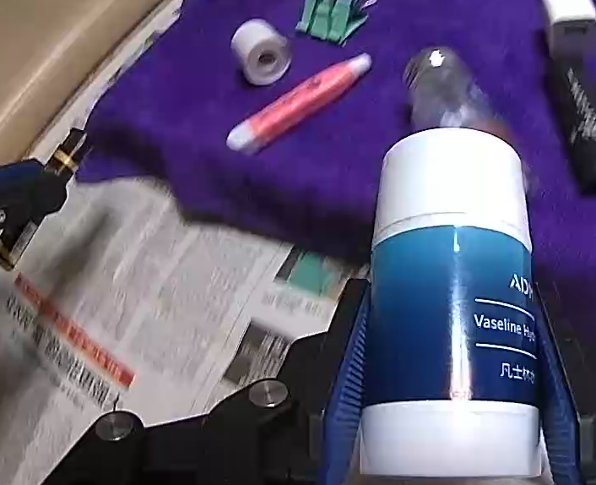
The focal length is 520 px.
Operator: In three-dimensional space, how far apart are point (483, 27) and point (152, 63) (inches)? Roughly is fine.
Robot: That's roughly 8 inches.
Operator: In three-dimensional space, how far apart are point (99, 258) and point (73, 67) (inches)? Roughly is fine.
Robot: That's roughly 8 inches.
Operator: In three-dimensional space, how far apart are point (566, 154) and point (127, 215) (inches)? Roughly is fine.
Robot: That's roughly 9 inches.
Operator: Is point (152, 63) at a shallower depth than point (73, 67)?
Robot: yes
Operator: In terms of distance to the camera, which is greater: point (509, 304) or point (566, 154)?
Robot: Point (566, 154) is further.
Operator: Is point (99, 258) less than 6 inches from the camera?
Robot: no
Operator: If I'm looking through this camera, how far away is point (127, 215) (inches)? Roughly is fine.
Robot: 12 inches from the camera.
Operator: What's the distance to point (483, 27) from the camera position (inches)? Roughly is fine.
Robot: That's 10 inches.
